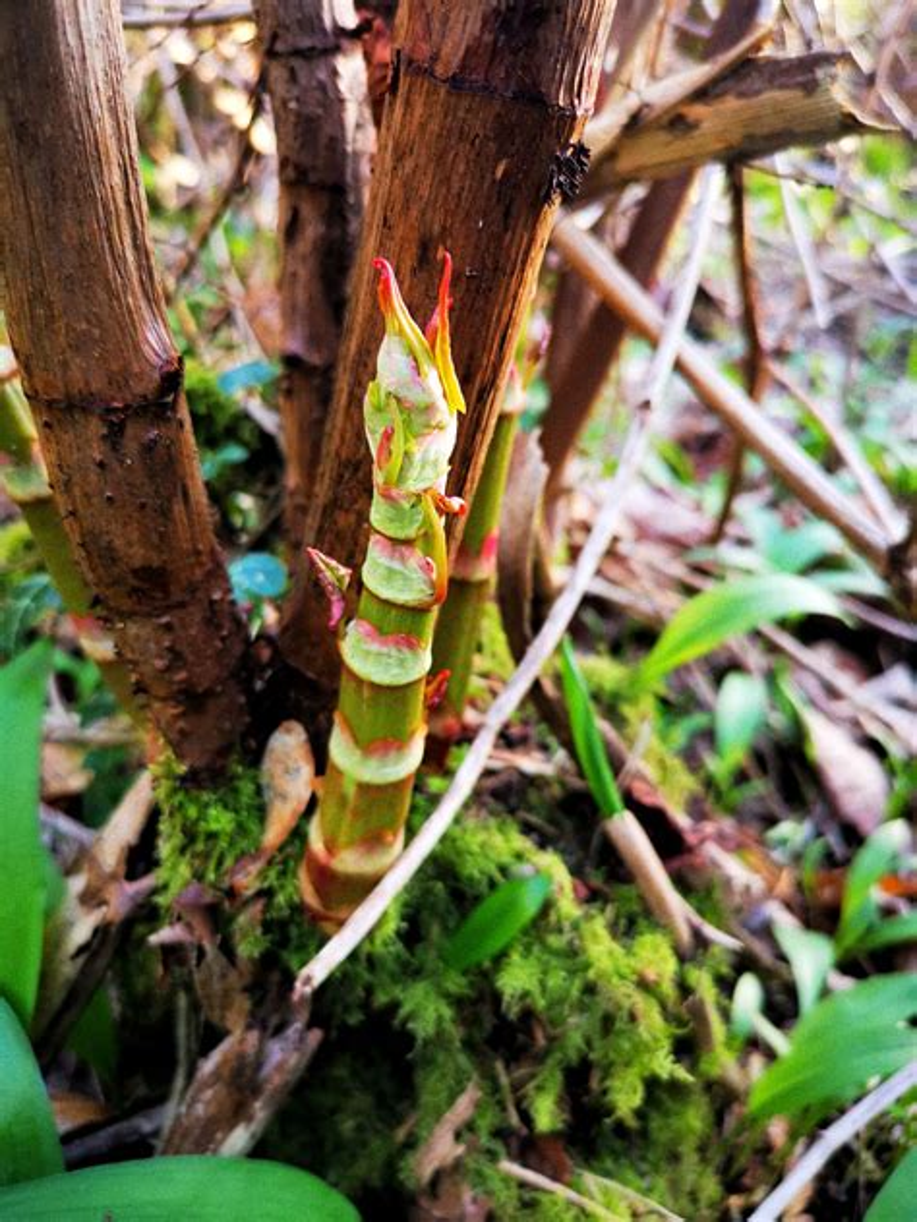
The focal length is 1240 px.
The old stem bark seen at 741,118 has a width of 2.4 centimetres.
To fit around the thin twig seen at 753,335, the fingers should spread 0.6 centimetres.
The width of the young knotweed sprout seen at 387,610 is 2.6 centimetres.
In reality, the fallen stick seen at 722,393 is 1.3 centimetres wide.
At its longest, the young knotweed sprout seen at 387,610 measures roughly 16.7 centimetres.
